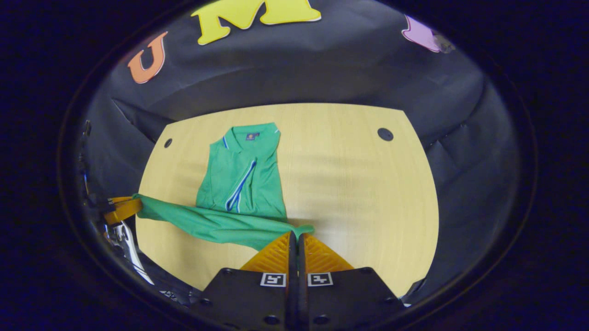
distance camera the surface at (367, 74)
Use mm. 314
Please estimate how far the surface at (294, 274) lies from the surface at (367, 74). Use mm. 516
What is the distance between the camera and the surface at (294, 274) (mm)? 71
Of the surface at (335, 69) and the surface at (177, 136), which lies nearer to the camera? surface at (335, 69)
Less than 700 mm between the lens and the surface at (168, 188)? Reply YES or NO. YES.
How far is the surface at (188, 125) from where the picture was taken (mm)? 507
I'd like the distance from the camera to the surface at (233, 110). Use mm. 506
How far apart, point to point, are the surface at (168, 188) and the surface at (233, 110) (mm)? 414
